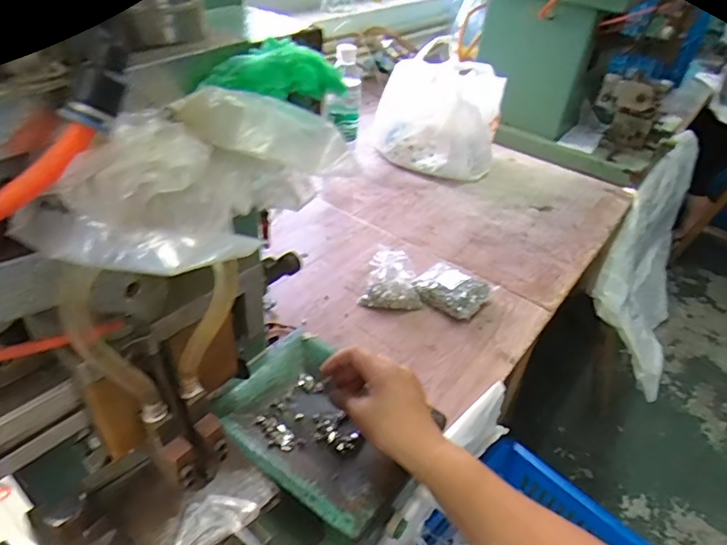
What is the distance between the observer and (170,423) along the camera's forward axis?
23.3 cm

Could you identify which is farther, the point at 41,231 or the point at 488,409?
the point at 488,409

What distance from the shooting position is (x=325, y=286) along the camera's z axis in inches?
28.88

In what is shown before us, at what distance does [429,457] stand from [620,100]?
911 mm

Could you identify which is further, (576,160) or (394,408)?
(576,160)

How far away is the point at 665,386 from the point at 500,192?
110.1 centimetres

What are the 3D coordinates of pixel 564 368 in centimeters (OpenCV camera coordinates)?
(56.8, 27.1, 145.8)

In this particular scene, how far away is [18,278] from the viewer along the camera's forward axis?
162 millimetres

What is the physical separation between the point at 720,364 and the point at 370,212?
65.35 inches

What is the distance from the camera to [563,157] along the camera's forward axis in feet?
3.784

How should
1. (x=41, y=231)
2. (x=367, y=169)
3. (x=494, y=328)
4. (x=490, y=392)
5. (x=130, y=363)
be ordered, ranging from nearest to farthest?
(x=41, y=231), (x=130, y=363), (x=490, y=392), (x=494, y=328), (x=367, y=169)

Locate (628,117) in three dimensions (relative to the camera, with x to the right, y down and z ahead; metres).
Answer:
(0.531, -0.310, 1.033)

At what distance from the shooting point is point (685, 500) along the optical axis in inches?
55.14

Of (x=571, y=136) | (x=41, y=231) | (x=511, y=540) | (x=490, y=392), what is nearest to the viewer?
(x=41, y=231)

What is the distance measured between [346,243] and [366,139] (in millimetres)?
400

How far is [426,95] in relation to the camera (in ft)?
3.149

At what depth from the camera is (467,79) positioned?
3.003ft

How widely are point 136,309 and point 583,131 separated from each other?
1155 mm

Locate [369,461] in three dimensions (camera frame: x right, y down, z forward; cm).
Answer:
(0.5, 16.6, 45.3)

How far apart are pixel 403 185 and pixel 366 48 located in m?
0.560

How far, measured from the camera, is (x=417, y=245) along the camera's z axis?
33.10 inches

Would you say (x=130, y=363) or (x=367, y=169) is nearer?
(x=130, y=363)

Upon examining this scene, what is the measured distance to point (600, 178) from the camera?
1103mm
